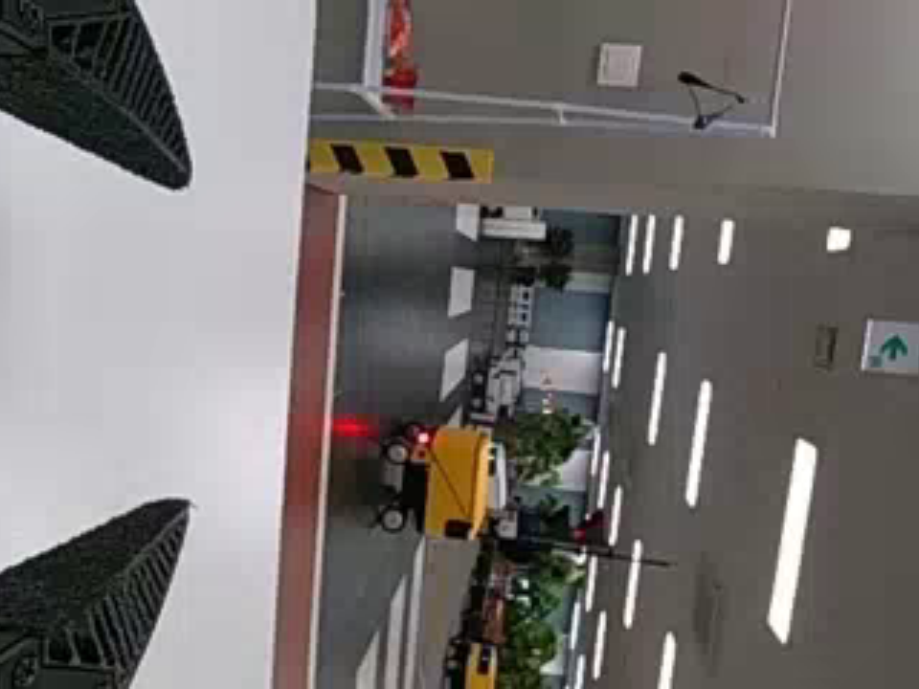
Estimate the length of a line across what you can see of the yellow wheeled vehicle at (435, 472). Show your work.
Real size ≈ 74.2 cm
Endpoints: (433, 534), (438, 428)
Size in the image = √((438 − 433)² + (534 − 428)²) = 106 px
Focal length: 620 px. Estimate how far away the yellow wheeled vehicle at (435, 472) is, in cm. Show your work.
Distance from the camera = focal length × real size ÷ size in the image = 620 × 74.2 ÷ 106 = 434.0 cm
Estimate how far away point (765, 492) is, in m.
4.412
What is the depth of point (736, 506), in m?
4.972
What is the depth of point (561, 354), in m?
14.297
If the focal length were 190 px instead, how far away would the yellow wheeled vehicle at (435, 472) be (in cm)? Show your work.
Distance from the camera = focal length × real size ÷ size in the image = 190 × 74.2 ÷ 106 = 133.0 cm
